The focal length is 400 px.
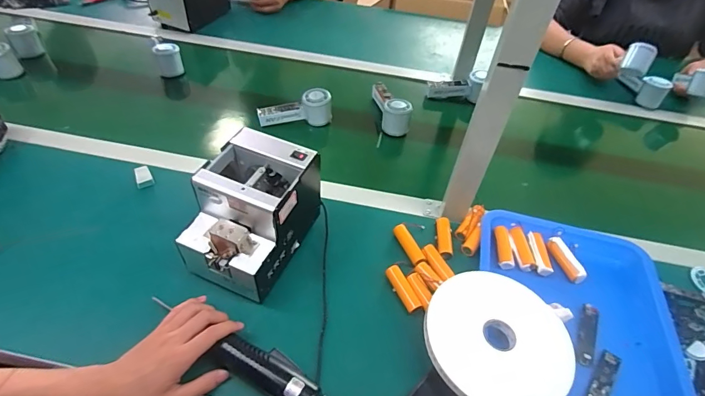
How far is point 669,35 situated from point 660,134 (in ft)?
1.153

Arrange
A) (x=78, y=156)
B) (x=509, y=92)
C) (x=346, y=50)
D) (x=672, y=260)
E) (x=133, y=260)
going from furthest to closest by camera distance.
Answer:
(x=346, y=50), (x=78, y=156), (x=672, y=260), (x=133, y=260), (x=509, y=92)

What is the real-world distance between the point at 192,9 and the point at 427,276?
0.935m

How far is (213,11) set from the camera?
1.105 meters

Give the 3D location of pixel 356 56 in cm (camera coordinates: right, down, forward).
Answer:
(1.2, -37.6, 105.2)

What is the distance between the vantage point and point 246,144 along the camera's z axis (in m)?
0.566

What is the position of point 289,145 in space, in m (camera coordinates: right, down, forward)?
(-0.090, -0.075, 0.563)

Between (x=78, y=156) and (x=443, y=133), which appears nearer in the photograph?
(x=78, y=156)

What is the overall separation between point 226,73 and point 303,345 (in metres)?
1.063

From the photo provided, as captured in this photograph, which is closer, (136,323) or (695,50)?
(136,323)

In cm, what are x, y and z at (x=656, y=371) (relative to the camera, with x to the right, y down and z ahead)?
(40.0, 22.7, 52.0)

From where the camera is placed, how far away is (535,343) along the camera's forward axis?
0.496 metres

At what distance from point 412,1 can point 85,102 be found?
0.988m

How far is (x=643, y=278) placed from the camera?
608 millimetres

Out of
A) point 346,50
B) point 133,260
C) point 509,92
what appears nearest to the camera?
point 509,92

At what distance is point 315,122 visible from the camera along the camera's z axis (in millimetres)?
839

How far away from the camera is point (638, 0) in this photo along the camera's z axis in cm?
111.0

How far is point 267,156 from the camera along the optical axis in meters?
0.556

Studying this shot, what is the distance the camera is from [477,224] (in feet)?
2.131

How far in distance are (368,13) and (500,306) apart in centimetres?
104.2

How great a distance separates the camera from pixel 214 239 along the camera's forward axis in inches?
20.00

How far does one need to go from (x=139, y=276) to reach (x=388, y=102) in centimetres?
54.9

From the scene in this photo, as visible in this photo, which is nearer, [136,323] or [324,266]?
[136,323]
